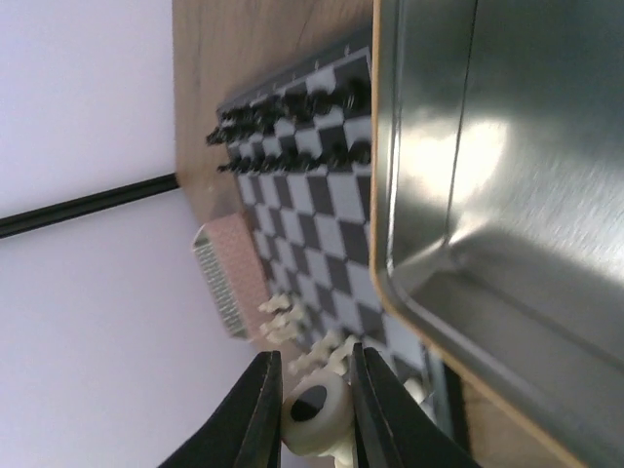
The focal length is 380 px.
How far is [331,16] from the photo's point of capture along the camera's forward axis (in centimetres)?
22.8

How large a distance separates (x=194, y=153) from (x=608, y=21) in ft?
1.951

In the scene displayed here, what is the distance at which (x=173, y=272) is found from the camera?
0.827 m

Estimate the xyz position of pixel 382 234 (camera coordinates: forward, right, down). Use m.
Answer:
(0.170, 0.032, 0.000)

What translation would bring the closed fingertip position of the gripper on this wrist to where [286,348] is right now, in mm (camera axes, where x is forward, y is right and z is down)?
(455, -36, 132)

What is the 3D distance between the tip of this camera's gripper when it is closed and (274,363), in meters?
0.013

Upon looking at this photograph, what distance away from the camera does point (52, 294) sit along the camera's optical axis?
2.430ft

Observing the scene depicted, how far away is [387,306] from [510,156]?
8.4 cm

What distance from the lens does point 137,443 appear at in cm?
68.7

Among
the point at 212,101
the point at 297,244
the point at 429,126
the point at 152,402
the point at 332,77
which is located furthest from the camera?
the point at 152,402

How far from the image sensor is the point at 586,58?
124 mm

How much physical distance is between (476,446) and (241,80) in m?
0.362

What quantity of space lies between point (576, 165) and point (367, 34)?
11.1 centimetres

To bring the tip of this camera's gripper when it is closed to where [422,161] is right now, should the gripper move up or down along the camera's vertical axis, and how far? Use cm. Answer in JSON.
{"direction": "up", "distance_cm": 6.6}

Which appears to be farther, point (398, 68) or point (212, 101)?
point (212, 101)

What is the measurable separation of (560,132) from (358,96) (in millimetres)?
101

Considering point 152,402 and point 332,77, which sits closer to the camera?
point 332,77

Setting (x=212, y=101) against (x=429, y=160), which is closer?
(x=429, y=160)

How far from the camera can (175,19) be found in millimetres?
484

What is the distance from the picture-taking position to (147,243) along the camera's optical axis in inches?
32.96

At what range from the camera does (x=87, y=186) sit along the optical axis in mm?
775

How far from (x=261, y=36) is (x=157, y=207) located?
0.657 meters

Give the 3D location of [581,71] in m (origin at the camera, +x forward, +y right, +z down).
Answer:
(0.127, 0.091, -0.055)

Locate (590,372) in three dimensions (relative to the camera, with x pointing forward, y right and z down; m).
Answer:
(0.141, 0.105, 0.052)

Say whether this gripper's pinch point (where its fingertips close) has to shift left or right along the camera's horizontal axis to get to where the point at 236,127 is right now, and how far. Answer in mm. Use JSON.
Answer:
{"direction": "left", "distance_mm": 72}

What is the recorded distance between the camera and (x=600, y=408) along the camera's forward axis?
12.7cm

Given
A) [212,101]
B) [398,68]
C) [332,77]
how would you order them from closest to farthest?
[398,68] → [332,77] → [212,101]
